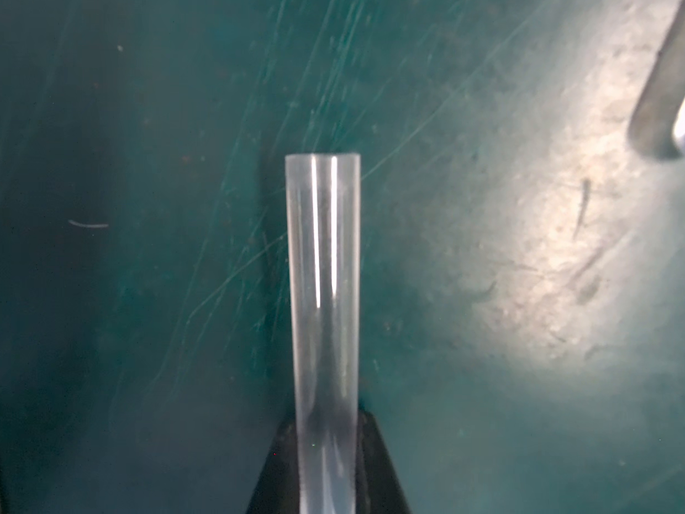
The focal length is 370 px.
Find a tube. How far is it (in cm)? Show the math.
Pixel: (320, 176)
Edges: (293, 335), (358, 335)
Size in pixels = 358 - 293 = 65 px
Actual size: about 1.5 cm
Depth = focal length * actual size / size in pixels = 370 * 1.5 / 65 = 8.5 cm
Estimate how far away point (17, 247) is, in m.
0.086
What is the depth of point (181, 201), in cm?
8.2
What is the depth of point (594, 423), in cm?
9.0
